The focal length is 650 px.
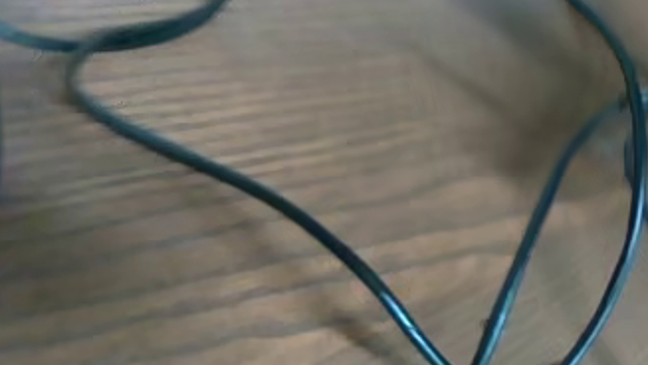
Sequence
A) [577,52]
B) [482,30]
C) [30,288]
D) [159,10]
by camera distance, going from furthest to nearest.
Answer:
[577,52] → [482,30] → [159,10] → [30,288]

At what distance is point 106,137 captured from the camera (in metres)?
0.26

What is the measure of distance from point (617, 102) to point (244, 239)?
1.021ft

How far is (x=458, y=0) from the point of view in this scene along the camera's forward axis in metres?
0.40

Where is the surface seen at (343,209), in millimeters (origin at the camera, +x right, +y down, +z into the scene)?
(10, 12, 291)

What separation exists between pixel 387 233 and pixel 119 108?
12.4 cm

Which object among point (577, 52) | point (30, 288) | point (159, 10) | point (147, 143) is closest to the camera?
point (30, 288)

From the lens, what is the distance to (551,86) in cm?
41.0

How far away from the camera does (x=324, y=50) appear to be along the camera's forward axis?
1.072ft

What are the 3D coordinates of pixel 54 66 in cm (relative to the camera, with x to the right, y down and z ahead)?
(-9.9, -4.3, 25.8)

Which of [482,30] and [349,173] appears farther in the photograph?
[482,30]

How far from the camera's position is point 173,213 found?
0.833ft

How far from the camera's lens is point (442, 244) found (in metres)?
0.31

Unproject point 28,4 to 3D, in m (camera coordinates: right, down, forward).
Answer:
(-0.110, -0.066, 0.264)

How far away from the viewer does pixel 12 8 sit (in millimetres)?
260

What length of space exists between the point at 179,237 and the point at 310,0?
149 millimetres

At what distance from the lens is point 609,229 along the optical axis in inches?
14.88

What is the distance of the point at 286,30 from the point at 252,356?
0.16 meters

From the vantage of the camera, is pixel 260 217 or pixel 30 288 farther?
pixel 260 217

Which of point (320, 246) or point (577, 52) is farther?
point (577, 52)

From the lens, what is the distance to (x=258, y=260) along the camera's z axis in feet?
0.86

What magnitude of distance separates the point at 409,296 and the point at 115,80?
151 millimetres

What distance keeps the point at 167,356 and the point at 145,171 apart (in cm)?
7.0
